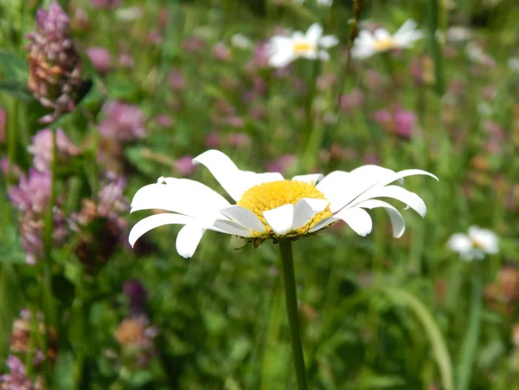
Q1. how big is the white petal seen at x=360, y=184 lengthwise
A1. Probably 1.8 cm.

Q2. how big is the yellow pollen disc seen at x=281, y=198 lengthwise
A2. Probably 1.4 cm.

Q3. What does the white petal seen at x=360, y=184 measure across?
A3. I'd say 0.5 cm.

